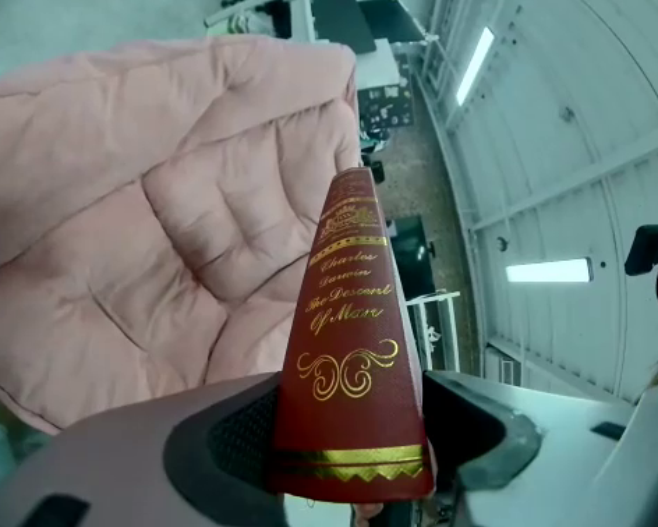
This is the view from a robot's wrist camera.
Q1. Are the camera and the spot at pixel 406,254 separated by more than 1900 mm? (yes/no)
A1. Yes

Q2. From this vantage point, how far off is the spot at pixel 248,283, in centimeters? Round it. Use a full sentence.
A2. Relative to the camera, the spot at pixel 248,283 sits at a depth of 50 cm.

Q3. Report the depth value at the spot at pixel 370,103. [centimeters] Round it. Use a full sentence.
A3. The distance from the camera to the spot at pixel 370,103 is 87 cm.

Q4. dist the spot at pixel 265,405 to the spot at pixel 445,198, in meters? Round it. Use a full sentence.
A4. Measured in 3D, the distance from the spot at pixel 265,405 to the spot at pixel 445,198 is 3.78 m.

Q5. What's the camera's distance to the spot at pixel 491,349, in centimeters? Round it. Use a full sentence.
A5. The spot at pixel 491,349 lies at roughly 265 cm from the camera.

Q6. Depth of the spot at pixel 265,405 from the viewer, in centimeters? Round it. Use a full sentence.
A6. Relative to the camera, the spot at pixel 265,405 sits at a depth of 7 cm.

